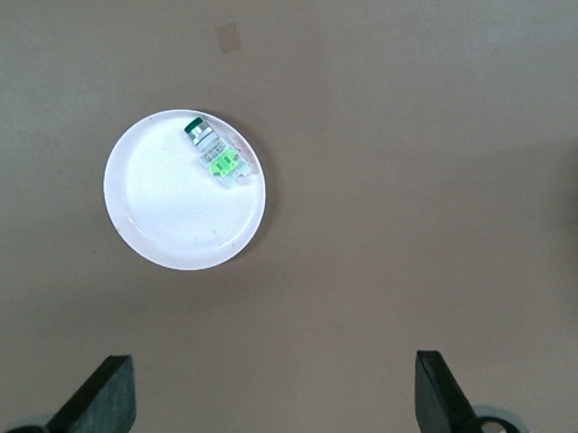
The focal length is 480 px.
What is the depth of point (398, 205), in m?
0.550
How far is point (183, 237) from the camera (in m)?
0.565
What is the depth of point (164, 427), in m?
0.610
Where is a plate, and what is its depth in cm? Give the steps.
Position in the image: (185, 221)
Opposite edges: (104, 189), (265, 189)
Apparent size = 265 - 104 = 161 px
Real size ≈ 18.5 cm
Depth = focal length * real size / apparent size = 480 * 18.5 / 161 = 55.2 cm
